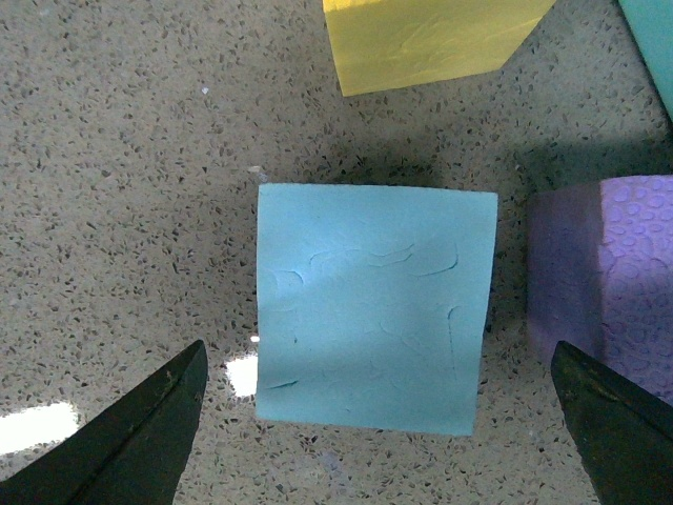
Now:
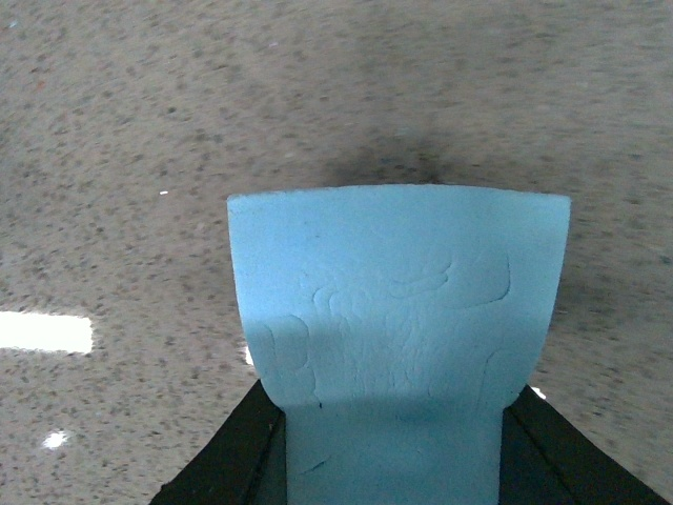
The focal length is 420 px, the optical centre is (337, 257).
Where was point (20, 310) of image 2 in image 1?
out of view
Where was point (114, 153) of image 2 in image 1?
out of view
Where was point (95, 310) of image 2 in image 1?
out of view
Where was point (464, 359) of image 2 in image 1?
moved
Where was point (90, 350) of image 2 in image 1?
out of view
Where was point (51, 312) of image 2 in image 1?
out of view
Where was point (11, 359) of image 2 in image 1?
out of view
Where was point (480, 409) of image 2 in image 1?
moved
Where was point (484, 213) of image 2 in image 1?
moved
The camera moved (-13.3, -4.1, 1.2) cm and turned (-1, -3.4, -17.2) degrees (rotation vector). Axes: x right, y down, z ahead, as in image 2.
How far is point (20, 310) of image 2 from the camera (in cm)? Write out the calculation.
In image 1: out of view, so can't triangulate
Depth by eye: about 18.4 cm
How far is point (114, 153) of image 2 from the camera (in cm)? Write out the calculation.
In image 1: out of view, so can't triangulate
Depth by eye: about 17.3 cm
